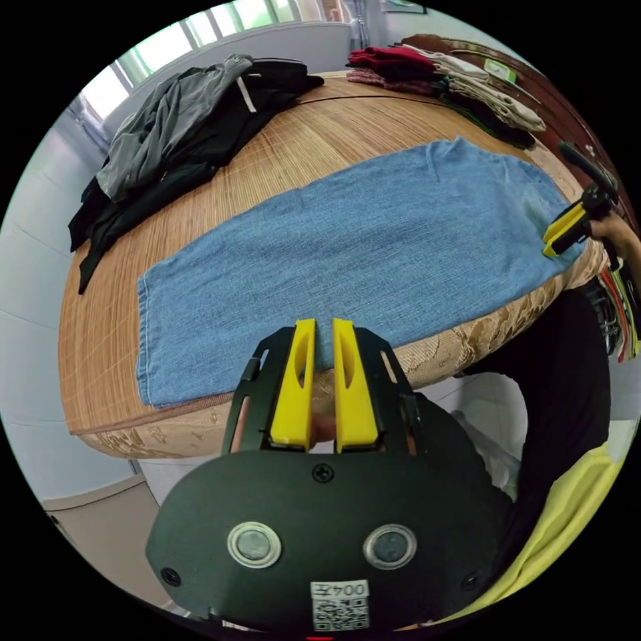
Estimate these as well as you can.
- the point at (231,197) distance to camera: 38.4 cm
- the point at (258,200) camera depth: 36.9 cm
- the point at (158,276) distance from viewpoint: 32.2 cm
- 3D dist the point at (272,181) to the point at (258,200): 7.5 cm
